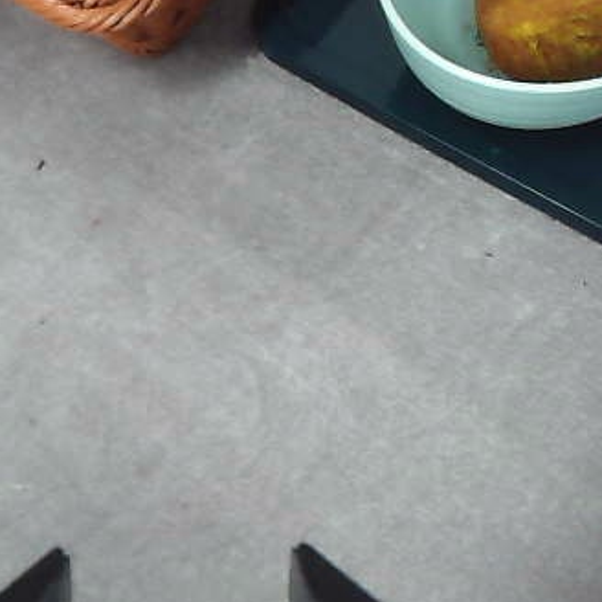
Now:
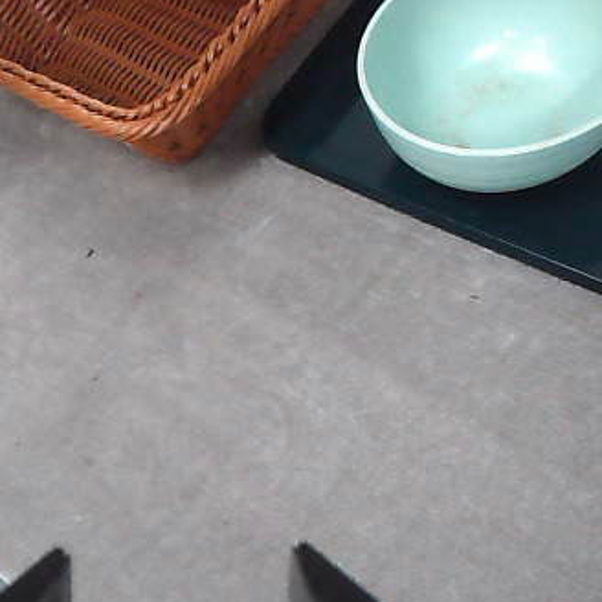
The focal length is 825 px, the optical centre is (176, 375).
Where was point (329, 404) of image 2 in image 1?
[310, 373]
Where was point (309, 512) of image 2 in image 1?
[279, 500]
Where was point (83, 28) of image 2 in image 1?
out of view
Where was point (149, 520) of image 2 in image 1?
[99, 495]
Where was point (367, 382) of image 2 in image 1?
[356, 350]
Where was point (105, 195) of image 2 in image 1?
[61, 92]
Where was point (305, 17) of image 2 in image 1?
out of view
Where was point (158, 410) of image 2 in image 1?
[114, 365]
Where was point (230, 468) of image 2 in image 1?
[193, 441]
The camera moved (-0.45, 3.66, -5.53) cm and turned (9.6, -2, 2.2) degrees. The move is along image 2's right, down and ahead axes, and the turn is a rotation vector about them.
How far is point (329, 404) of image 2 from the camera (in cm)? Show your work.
In image 1: (310, 373)
Lens distortion: small
With the camera's turn undone = (310, 373) rotated by (-9.6, 2, -2.2) degrees = (344, 507)
Parallax in y = 507 - 404 = 103 px
Pixels from centre = 507 - 375 = 132 px
Depth = (focal length × move down - pixels from centre × move ahead) / parallax = (825 × 3.66 - 132 × (-5.53)) / 103 = (3019.5 - (-729.96)) / 103 = 3749.46 / 103 = 36.4 cm
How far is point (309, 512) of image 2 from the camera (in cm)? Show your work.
In image 1: (279, 500)
Lens distortion: small
With the camera's turn undone = (279, 500) rotated by (-9.6, 2, -2.2) degrees = (321, 643)
Parallax in y = 643 - 512 = 131 px
Pixels from centre = 643 - 375 = 268 px
Depth = (focal length × move down - pixels from centre × move ahead) / parallax = (825 × 3.66 - 268 × (-5.53)) / 131 = (3019.5 - (-1482.04)) / 131 = 4501.54 / 131 = 34.4 cm
